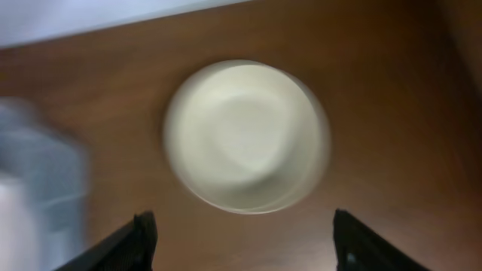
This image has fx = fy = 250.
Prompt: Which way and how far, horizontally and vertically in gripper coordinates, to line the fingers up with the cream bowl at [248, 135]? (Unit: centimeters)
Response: right by 1.2 cm and down by 8.7 cm

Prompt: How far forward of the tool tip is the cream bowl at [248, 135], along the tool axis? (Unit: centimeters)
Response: roughly 27.1 cm

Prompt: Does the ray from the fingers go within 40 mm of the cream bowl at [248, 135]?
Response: no

